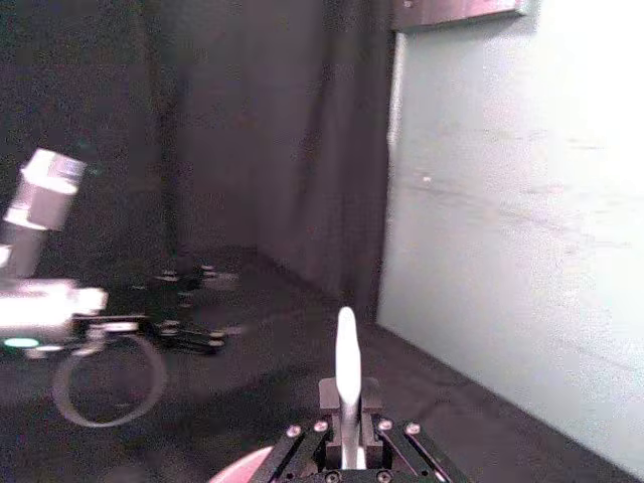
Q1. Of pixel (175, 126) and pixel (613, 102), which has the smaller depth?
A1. pixel (613, 102)

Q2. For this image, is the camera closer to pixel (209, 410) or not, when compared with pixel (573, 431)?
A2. Yes.

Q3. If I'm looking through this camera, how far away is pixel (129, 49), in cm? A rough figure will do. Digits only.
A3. 68

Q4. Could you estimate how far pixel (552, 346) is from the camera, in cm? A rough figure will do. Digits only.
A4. 71

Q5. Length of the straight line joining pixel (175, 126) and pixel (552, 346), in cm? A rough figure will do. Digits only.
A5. 82

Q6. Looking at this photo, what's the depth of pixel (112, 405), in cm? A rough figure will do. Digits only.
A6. 42

